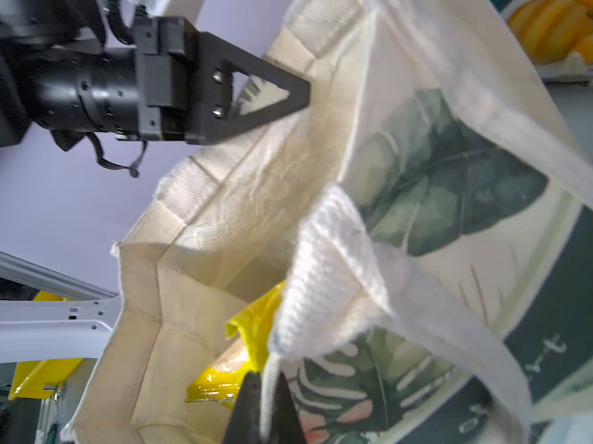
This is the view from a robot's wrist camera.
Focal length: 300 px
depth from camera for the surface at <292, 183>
0.242 m
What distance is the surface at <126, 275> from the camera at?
0.222 m
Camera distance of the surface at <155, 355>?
0.230 m
